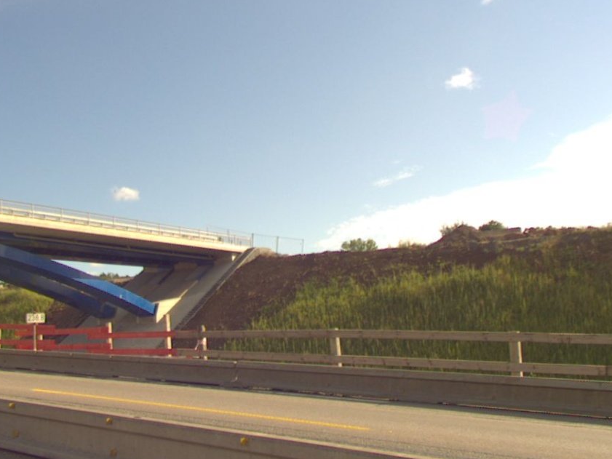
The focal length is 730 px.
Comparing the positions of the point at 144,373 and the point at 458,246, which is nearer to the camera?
the point at 144,373

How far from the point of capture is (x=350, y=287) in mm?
54692

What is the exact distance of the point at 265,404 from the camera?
11.3 metres

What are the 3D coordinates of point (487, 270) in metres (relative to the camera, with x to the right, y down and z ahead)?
(11.89, 2.70, 49.77)

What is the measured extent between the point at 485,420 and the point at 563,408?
1.19 metres

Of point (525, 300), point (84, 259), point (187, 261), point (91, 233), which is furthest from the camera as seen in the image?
point (187, 261)

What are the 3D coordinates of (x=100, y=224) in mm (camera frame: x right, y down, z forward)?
(-15365, -378, 53161)

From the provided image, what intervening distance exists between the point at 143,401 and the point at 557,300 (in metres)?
37.1

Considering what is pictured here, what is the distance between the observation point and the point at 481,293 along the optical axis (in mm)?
47453

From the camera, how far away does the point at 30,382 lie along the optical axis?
49.7 feet

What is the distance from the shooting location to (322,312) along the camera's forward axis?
5180cm

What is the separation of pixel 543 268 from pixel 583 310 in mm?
5951

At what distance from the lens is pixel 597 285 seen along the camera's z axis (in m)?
44.4

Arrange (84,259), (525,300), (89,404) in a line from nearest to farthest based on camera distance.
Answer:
1. (89,404)
2. (525,300)
3. (84,259)

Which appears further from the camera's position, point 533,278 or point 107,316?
point 107,316

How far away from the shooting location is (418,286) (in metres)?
50.6

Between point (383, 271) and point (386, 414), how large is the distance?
45.7m

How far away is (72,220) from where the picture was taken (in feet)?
167

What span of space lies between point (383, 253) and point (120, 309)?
2191 centimetres

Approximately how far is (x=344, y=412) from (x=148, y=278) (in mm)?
63176

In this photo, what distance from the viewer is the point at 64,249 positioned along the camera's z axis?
52.9 metres

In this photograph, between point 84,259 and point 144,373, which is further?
point 84,259

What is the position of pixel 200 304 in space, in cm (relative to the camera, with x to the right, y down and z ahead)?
(-901, 617, 6077)
